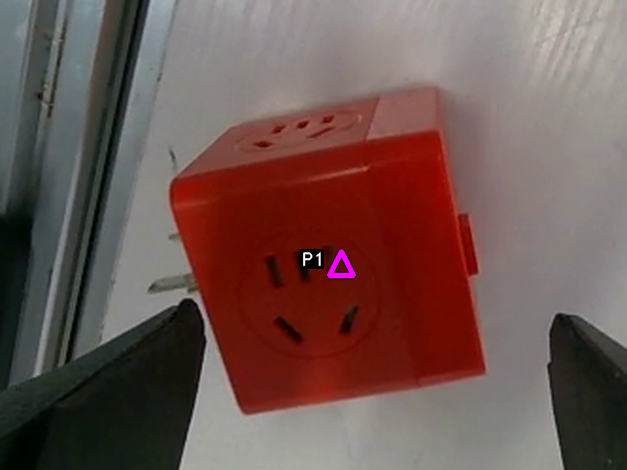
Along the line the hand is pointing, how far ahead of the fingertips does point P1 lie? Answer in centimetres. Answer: 1.4 cm
